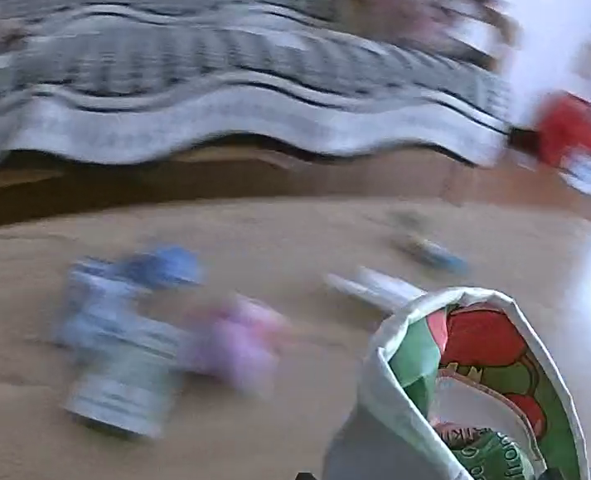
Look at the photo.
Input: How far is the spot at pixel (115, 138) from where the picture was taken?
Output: 91.4 cm or so.
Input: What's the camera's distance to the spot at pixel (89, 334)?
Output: Roughly 34.6 cm.
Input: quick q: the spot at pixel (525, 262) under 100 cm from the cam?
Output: Yes
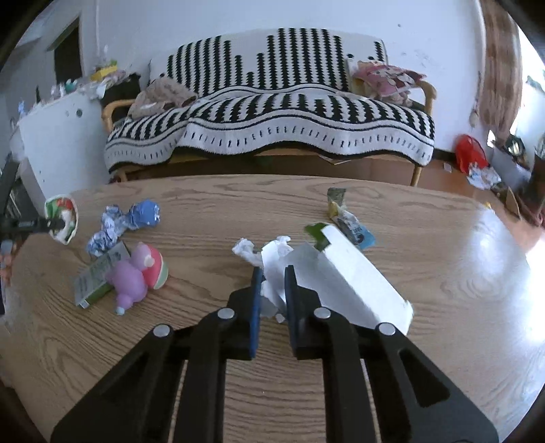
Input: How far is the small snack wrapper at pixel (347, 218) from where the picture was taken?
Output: 23.7 cm or so.
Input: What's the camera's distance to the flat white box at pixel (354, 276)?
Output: Roughly 12.7 cm.
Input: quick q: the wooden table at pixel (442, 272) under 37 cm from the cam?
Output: Yes
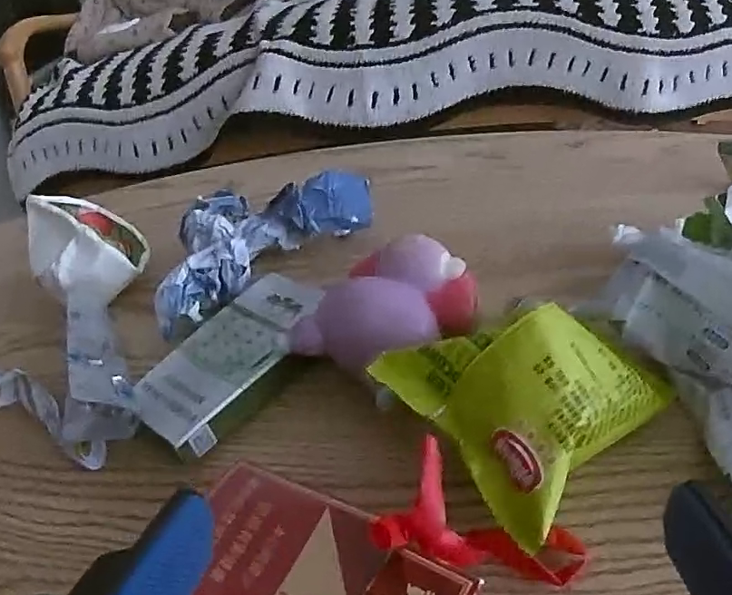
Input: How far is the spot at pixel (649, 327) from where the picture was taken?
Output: 18.1 cm or so.
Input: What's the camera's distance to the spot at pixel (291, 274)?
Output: Roughly 29.9 cm.
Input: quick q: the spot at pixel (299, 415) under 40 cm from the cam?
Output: Yes
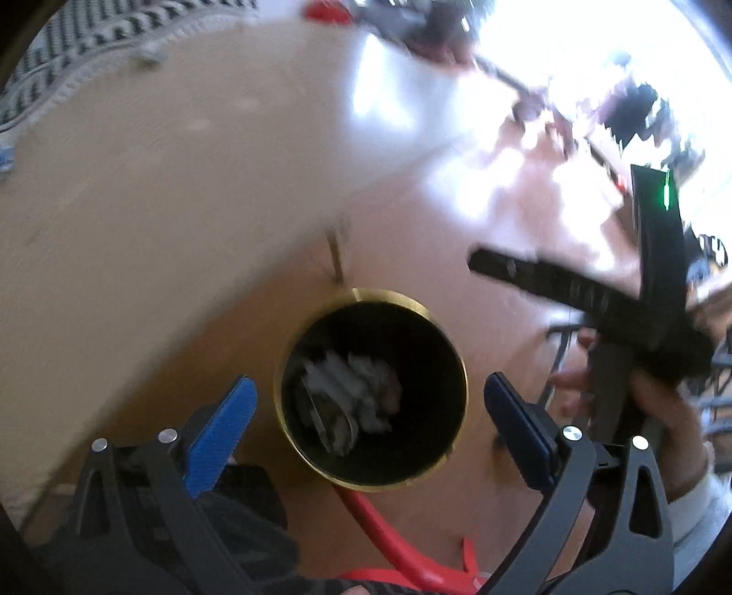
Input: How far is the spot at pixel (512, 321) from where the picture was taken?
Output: 85.3 cm or so.
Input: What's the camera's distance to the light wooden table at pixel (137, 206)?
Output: Roughly 12.9 cm.
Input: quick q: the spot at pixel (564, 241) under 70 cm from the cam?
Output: No
